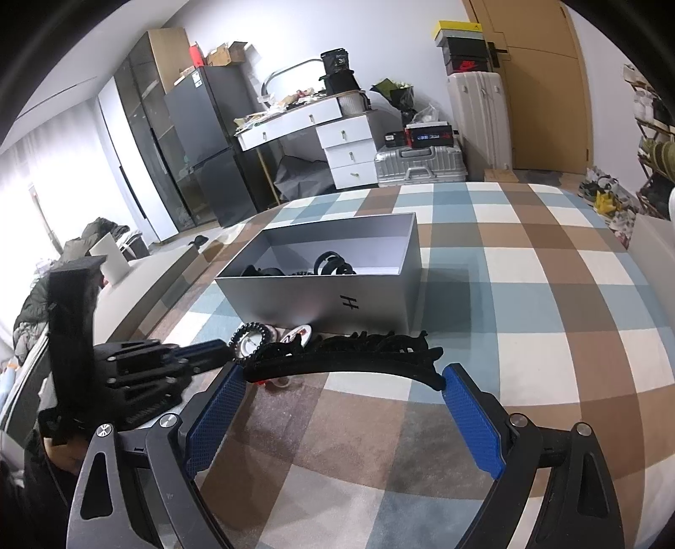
Operator: What's the camera's distance to the point at (313, 88)?
[1] 141.3 cm
[2] 68.0 cm
[3] 611.0 cm
[4] 293.9 cm
Robot: [1] 141.3 cm
Operator: Looking at this photo, is the point at (372, 514) farther from the camera than the point at (209, 373)?
[1] Yes
[2] No
Robot: [2] No
Operator: Out of the point at (317, 164) and the point at (430, 139), which is closer in?
[1] the point at (317, 164)
[2] the point at (430, 139)
Robot: [2] the point at (430, 139)
Operator: what depth is the point at (499, 127) at
[1] 103.1 cm
[2] 203.6 cm
Robot: [1] 103.1 cm
Operator: If you stretched a string from the point at (313, 88) straight to the point at (209, 373), how long would it be?
[1] 193.6 cm
[2] 102.1 cm
Robot: [1] 193.6 cm
Operator: How far back from the lens is the point at (385, 250)?
[1] 46.8 cm
[2] 83.5 cm
[3] 26.3 cm
[4] 14.7 cm
Robot: [3] 26.3 cm
